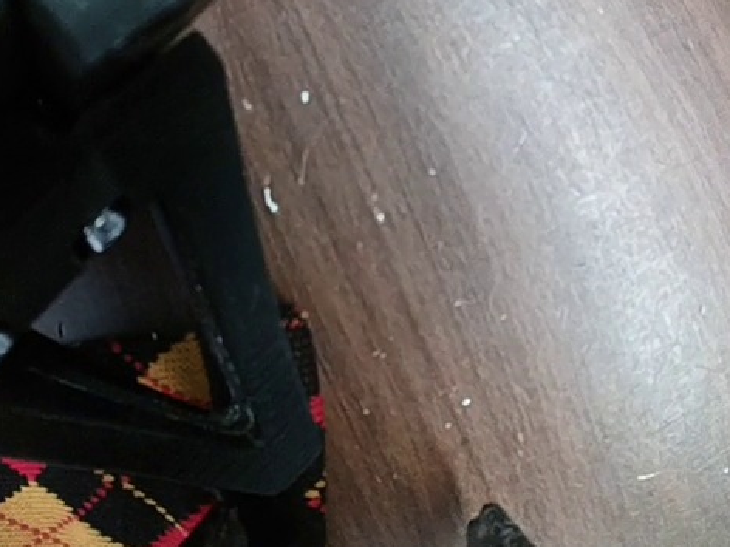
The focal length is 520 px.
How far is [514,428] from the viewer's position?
0.106 metres

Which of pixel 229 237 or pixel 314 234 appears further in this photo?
pixel 314 234

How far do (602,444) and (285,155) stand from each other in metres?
0.094

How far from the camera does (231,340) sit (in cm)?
7.9

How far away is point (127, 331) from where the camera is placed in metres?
0.115

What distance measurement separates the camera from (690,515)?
10.1cm

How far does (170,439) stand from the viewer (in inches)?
3.01

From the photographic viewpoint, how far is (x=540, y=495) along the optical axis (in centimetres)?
10.6

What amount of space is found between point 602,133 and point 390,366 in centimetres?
6.7

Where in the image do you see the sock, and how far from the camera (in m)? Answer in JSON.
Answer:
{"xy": [11, 533], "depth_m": 0.113}

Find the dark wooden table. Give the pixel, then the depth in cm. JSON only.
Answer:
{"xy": [569, 184], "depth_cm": 10.1}

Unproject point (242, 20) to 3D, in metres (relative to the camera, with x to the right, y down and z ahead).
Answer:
(-0.028, -0.058, 0.107)

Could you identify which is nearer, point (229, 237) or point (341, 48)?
point (229, 237)

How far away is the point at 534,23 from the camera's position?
99mm

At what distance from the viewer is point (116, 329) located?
0.379 ft

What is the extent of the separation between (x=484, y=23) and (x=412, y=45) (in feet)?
0.054

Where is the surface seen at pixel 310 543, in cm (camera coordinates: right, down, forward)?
(-1.2, 5.9, 10.4)

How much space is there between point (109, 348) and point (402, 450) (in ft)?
0.237
